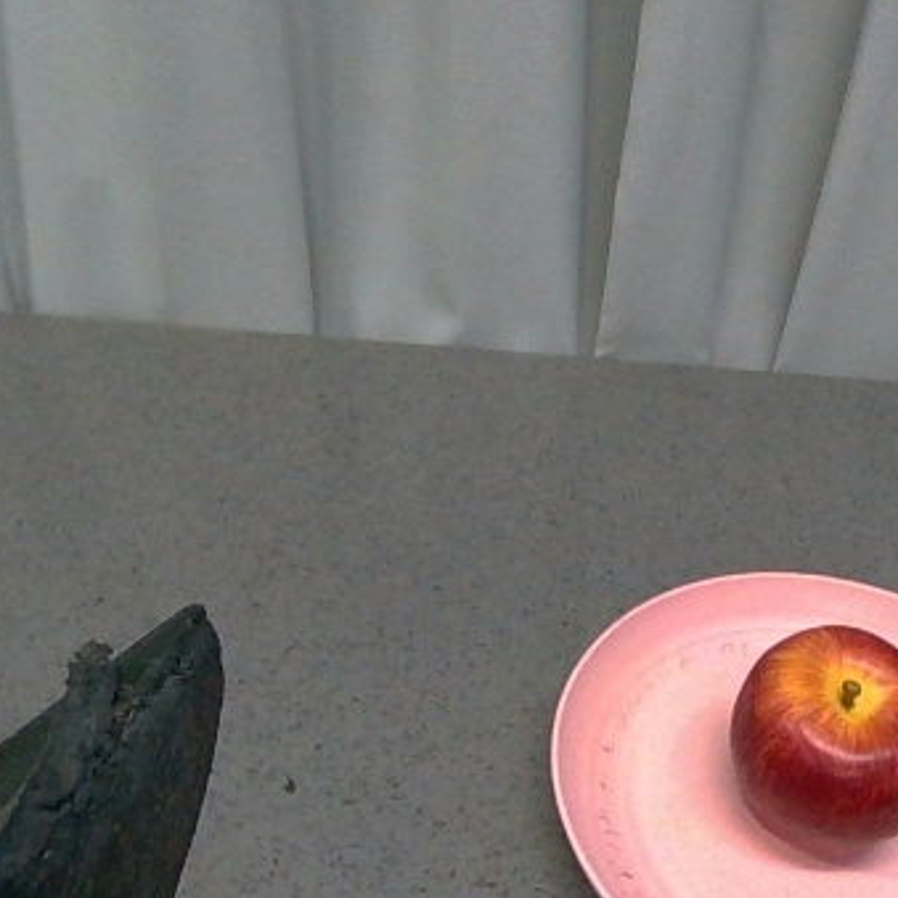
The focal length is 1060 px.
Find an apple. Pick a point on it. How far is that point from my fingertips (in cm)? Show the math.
Where the fingertips would meet: at (662, 645), depth ≈ 10.2 cm
Apple: at (841, 735), depth ≈ 37.5 cm
Forward = object depth - fingertip depth = 37.5 - 10.2 = 27.3 cm
Right of the fingertips ≈ 9.1 cm
Down from the fingertips ≈ 8.2 cm
Straight-line distance = √(forward² + right² + down²) = √(27.3² + 9.1² + 8.2²) = 29.9 cm
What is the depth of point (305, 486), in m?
0.604
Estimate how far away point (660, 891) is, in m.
0.389
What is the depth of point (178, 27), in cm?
65.0
